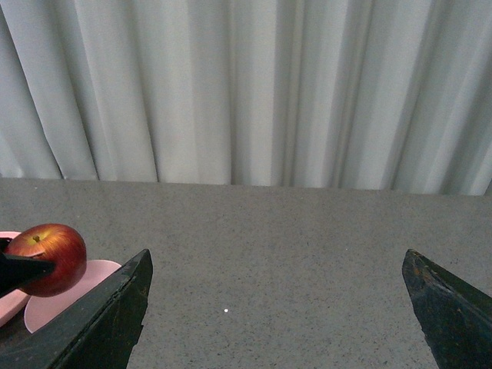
the apple at (50, 257) forward separation from the jaw tips along the approach axis:
5.5 inches.
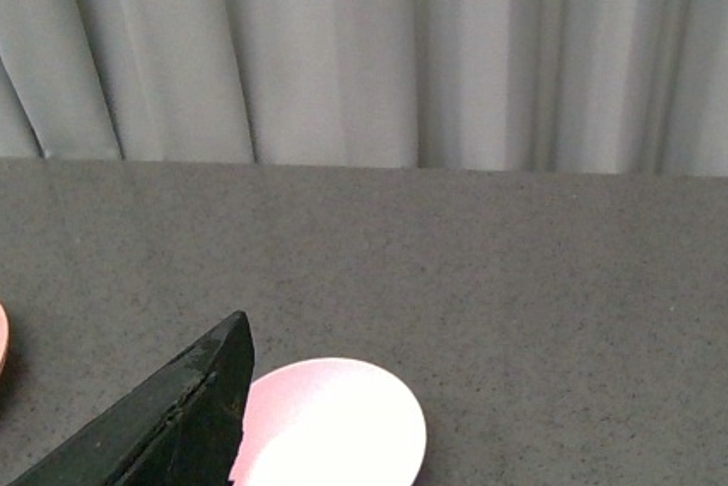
the bowl at (327, 464) forward separation from the jaw tips along the approach axis:
7.4 inches.
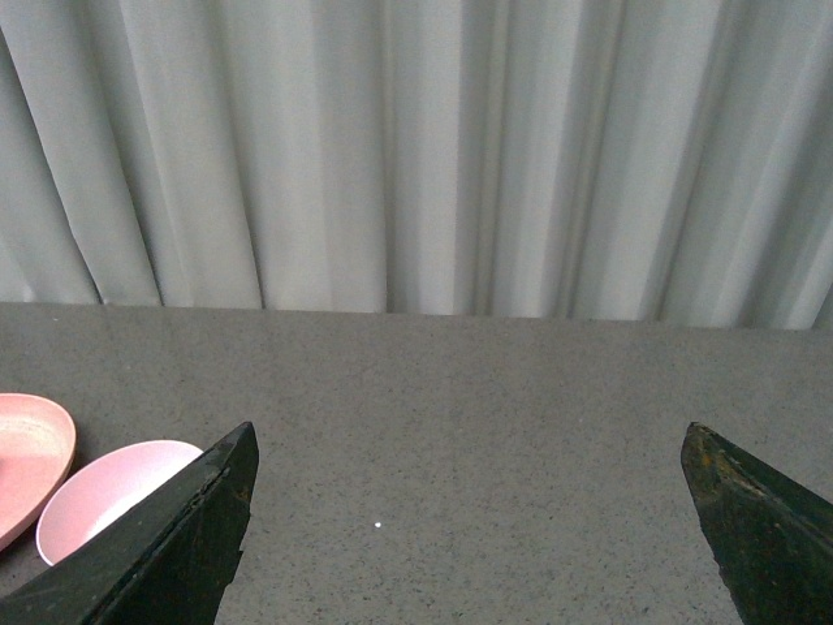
the bowl at (98, 501) forward separation from the jaw tips along the approach axis:
8.0 inches.
